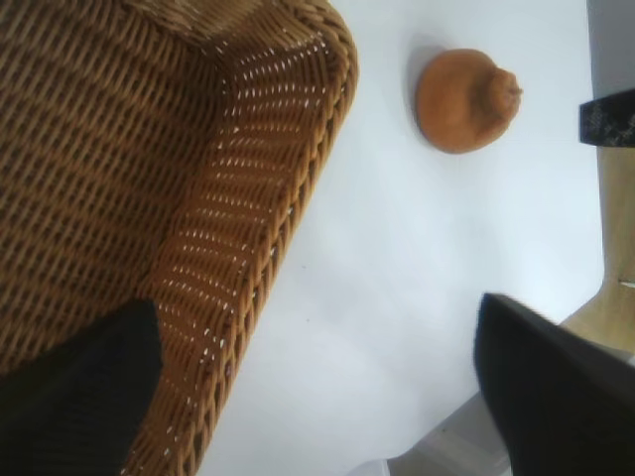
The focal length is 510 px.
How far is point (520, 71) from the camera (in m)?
0.500
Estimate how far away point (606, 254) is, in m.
0.707
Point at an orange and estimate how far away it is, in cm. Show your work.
Pixel: (466, 99)
Endpoints: (420, 74), (505, 131)
Apparent size = sqrt((505 - 420)^2 + (131 - 74)^2) = 102 px
True size ≈ 8.2 cm
Distance = focal length * true size / apparent size = 510 * 8.2 / 102 = 41.0 cm
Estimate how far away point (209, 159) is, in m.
0.309
